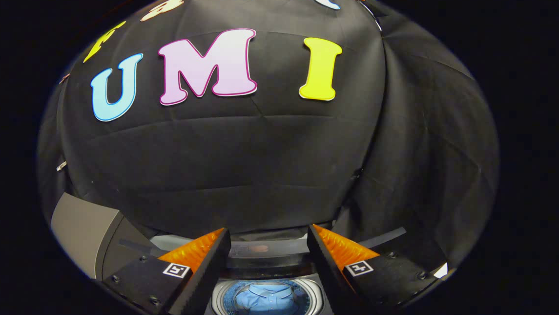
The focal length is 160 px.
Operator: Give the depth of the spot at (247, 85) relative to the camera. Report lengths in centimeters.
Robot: It's about 48.1 cm away.
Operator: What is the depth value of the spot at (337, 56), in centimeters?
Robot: Somewhere near 46.9 cm.
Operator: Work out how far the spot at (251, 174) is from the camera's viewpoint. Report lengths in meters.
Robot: 0.649 m.
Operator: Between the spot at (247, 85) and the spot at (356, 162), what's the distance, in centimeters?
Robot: I get 63.2 cm.
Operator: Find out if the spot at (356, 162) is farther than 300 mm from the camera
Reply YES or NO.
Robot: YES
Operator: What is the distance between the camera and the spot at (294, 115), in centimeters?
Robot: 56.9 cm or so.
